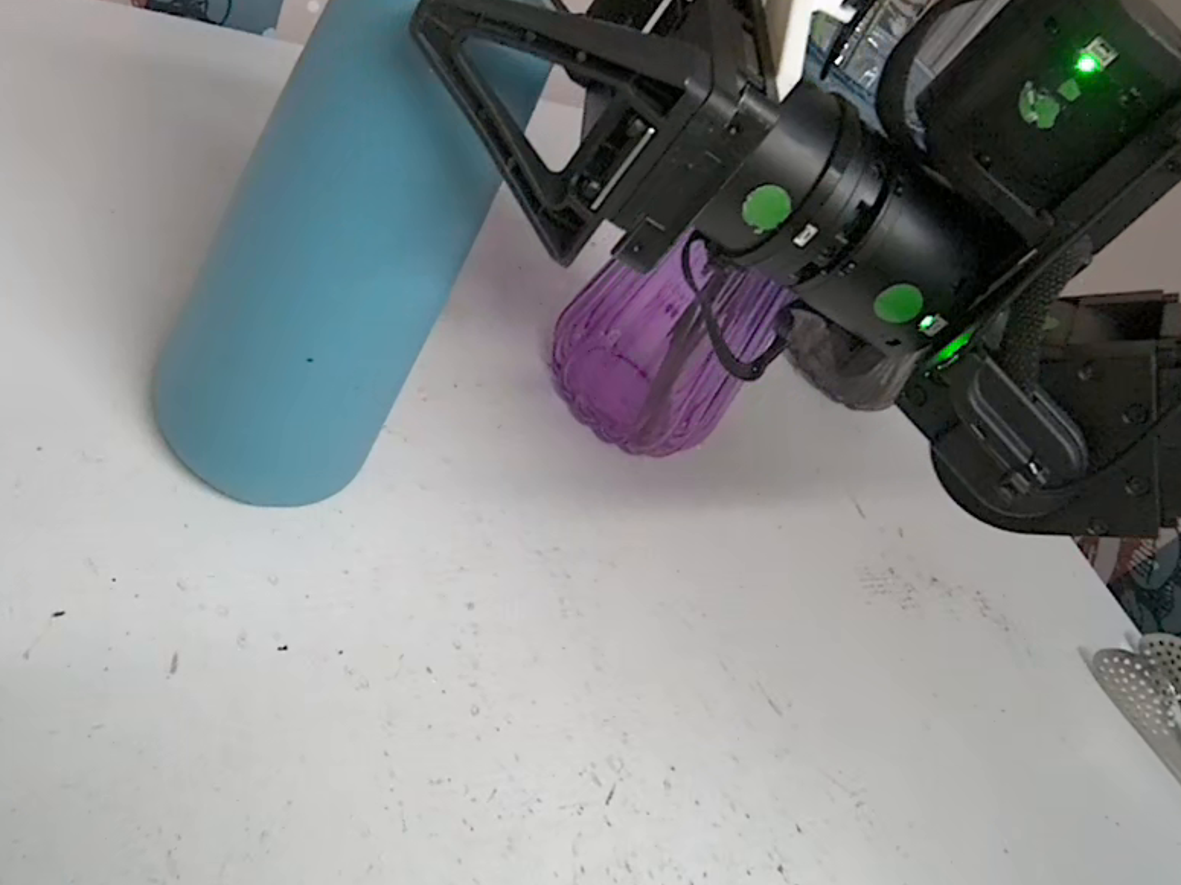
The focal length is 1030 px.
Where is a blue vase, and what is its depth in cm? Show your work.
Pixel: (364, 191)
Edge pixels: (240, 182), (452, 282)
Size in pixels = √((452 − 240)² + (282 − 182)²) = 234 px
Real size ≈ 8.6 cm
Distance from the camera = focal length × real size ÷ size in pixels = 1030 × 8.6 ÷ 234 = 37.9 cm
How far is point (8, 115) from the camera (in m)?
0.526
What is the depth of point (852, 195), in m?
0.330
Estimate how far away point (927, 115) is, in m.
0.320
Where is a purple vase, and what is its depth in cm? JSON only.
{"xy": [639, 375], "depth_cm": 54.8}
